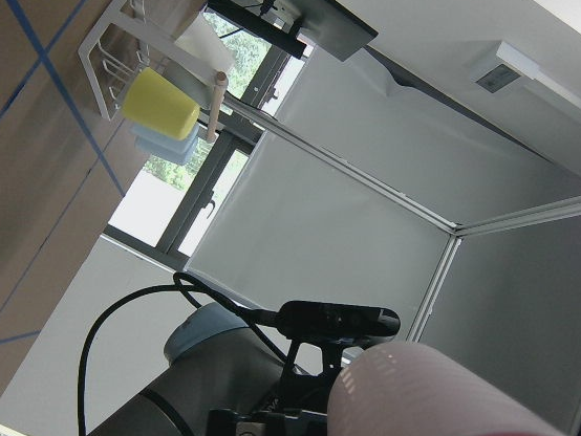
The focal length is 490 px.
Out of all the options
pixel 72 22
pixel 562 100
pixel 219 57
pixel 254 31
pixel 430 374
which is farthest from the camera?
pixel 562 100

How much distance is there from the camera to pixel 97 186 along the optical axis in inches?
40.54

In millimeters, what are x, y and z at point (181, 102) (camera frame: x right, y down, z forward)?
(-143, -153, 652)

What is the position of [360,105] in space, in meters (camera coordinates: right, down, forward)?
(0.426, -0.688, 2.989)

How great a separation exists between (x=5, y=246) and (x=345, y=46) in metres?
0.83

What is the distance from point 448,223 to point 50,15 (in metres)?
1.23

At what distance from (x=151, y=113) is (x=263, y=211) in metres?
2.02

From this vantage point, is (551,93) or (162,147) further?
(551,93)

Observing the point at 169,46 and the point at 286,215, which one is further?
the point at 286,215

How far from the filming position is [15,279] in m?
0.84

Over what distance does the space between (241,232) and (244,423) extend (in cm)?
241.5

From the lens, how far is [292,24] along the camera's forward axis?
1260 mm

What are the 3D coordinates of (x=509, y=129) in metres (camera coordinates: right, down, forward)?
(1.372, -0.556, 3.043)

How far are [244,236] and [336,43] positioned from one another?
1584 millimetres

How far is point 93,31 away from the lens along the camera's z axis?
2.078 feet

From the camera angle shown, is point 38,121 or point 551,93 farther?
point 551,93

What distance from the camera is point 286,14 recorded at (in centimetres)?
121.3

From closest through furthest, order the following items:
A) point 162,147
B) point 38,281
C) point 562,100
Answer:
point 162,147, point 38,281, point 562,100

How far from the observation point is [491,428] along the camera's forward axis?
0.12 metres

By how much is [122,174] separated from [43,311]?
367 millimetres

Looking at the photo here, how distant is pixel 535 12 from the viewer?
217.5 cm

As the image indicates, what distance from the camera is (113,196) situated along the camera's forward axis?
47.82 inches

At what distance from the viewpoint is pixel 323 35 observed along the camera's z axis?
117.4cm
